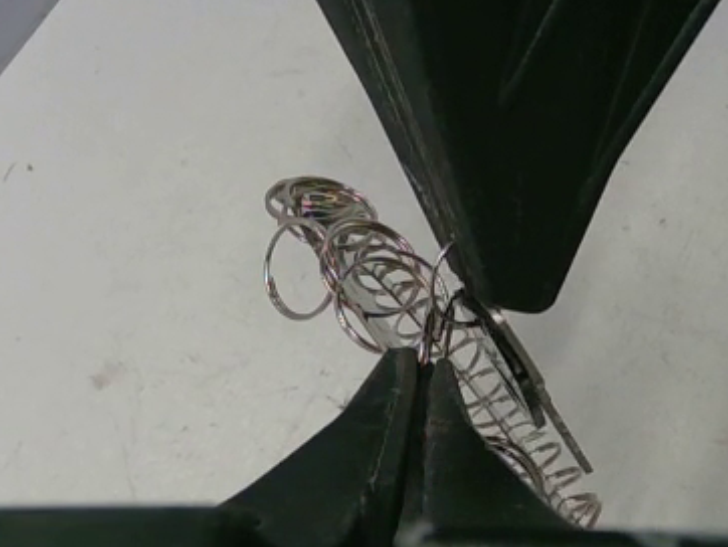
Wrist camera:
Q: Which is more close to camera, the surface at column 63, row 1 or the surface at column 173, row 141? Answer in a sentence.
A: The surface at column 173, row 141 is nearer the lens.
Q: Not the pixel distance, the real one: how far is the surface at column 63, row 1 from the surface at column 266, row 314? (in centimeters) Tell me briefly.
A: Approximately 36.2 centimetres.
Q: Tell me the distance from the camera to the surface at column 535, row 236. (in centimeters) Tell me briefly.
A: About 12.1 centimetres.
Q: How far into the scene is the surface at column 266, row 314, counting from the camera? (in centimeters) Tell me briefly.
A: About 43.1 centimetres.
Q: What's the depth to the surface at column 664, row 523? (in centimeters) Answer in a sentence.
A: The surface at column 664, row 523 sits about 30.8 centimetres away.
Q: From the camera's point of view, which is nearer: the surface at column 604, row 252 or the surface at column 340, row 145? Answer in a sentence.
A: The surface at column 604, row 252 is nearer the lens.
